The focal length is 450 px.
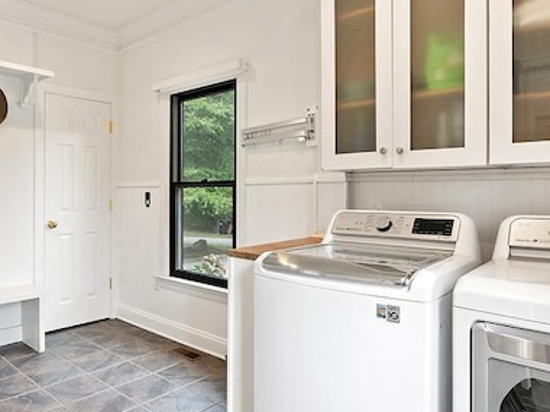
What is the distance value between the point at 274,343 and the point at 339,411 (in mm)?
326

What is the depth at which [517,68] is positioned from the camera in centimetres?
176

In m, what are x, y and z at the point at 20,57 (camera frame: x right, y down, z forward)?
(-2.01, -1.18, 3.44)

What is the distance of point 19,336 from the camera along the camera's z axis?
343 centimetres

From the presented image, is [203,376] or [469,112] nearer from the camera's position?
[469,112]

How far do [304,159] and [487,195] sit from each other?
1028mm

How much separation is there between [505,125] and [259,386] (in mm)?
1358

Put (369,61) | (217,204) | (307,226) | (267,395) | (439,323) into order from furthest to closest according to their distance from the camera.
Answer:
1. (217,204)
2. (307,226)
3. (369,61)
4. (267,395)
5. (439,323)

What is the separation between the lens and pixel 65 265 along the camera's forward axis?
12.2ft

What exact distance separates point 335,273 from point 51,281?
2.99 m

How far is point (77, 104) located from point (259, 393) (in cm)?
307

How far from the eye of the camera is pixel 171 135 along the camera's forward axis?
3648 mm

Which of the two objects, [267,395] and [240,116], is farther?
[240,116]

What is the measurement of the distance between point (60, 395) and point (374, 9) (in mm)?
2670

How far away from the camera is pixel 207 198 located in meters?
3.48

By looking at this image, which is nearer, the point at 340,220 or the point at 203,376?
the point at 340,220

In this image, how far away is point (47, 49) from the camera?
11.8 feet

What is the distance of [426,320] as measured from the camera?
4.44 ft

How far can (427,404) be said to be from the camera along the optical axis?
1.35 meters

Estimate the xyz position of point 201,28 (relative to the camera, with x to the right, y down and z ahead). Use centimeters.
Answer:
(-55, -132, 338)

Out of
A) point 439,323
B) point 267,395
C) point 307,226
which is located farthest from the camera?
point 307,226

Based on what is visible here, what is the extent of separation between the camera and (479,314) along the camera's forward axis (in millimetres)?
1303

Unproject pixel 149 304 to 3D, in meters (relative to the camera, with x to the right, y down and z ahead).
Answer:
(-1.09, 0.85, 3.82)
